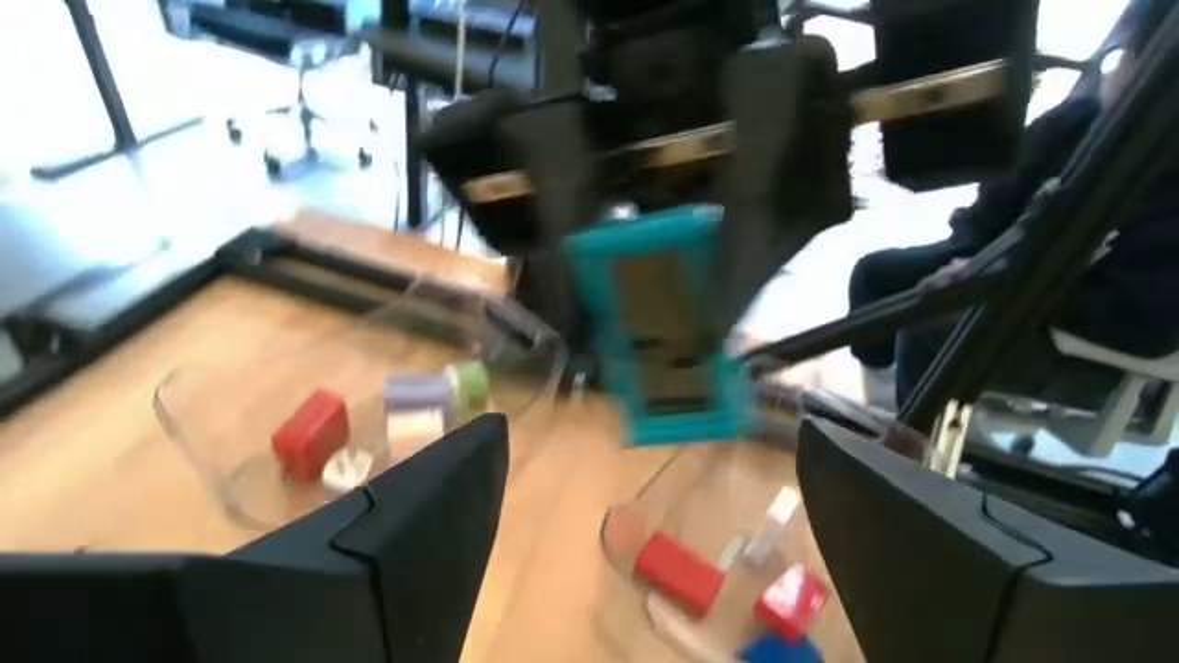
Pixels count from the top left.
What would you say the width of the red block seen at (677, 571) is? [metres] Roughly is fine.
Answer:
Approx. 0.03m.
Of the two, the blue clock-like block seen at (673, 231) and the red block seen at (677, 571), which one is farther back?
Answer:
The red block.
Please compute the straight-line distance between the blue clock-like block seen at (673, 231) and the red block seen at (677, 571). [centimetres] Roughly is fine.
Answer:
Approx. 36cm.
